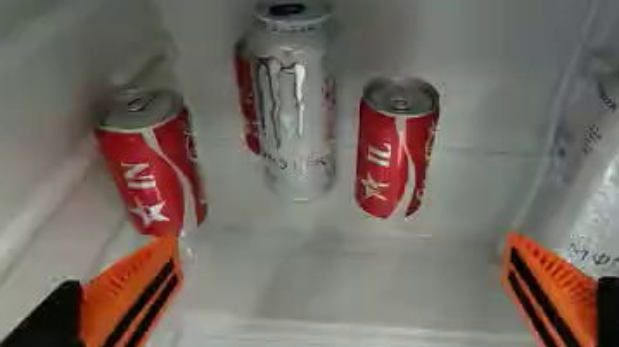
Prompt: how long the red can at <400, 107> is?
Response: 10.5 cm

Prompt: Looking at the red can at <400, 107>, how wide is it?
Response: 5.3 cm

Prompt: How far does the red can at <400, 107> lie from the point of view of this shot?
Response: 28.2 cm

